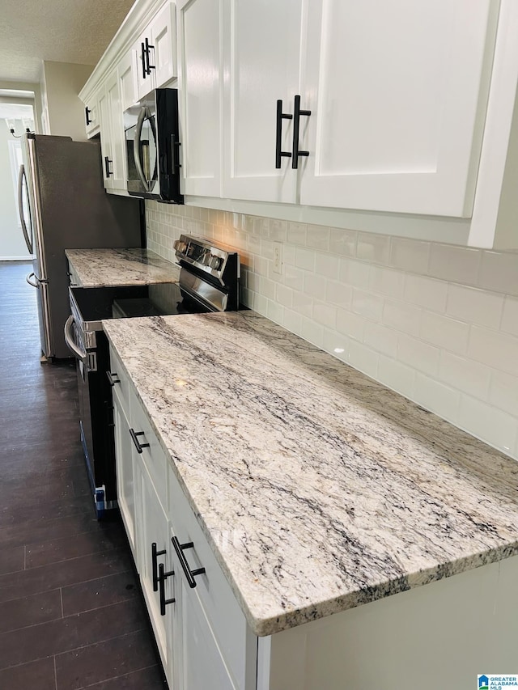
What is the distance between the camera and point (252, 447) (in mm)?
1066

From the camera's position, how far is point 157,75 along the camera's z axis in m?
2.11

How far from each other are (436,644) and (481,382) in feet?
1.70

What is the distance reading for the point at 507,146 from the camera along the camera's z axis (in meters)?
0.65

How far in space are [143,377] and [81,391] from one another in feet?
3.96

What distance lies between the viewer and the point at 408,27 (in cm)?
79

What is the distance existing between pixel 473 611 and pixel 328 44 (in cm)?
106

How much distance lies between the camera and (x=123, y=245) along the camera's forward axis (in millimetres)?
4316

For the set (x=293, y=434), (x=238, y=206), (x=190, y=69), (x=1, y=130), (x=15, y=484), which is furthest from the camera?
(x=1, y=130)

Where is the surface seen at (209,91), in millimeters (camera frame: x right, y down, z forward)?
(-162, -828, 1658)

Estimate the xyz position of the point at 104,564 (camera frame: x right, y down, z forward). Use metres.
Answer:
(-0.61, 0.87, 2.01)

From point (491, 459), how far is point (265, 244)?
1.29 metres

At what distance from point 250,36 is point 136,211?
3.14 meters

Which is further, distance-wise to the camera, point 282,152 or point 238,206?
point 238,206

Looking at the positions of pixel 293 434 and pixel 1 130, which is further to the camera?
pixel 1 130

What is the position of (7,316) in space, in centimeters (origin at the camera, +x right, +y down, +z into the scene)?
(-280, -32, 566)

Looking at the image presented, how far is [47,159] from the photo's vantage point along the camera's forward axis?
3.94 meters

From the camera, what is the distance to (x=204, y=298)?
94.0 inches

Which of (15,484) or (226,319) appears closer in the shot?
(226,319)

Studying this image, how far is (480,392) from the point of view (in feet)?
3.59

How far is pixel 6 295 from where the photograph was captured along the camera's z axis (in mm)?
6660

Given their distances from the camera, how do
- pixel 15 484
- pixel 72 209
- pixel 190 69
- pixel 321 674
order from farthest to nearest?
pixel 72 209
pixel 15 484
pixel 190 69
pixel 321 674

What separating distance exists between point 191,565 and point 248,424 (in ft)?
1.06
